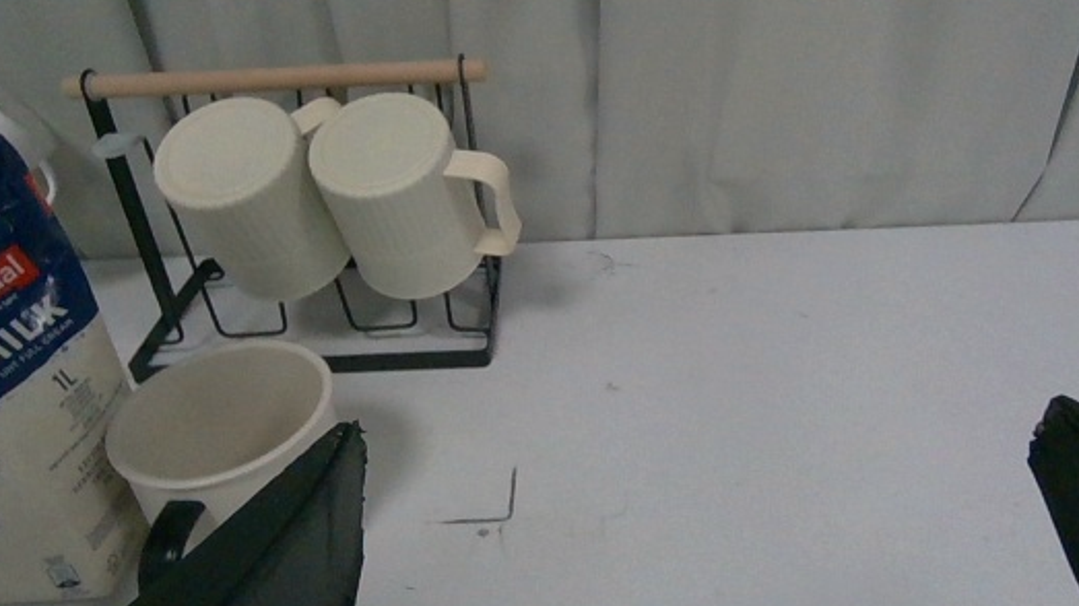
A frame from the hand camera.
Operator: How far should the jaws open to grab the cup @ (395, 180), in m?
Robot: ~0.083 m.
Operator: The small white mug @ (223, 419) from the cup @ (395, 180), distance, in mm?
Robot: ~147 mm.
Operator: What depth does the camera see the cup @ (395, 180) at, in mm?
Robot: ~413 mm.
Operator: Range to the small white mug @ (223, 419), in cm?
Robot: ~40.7 cm.
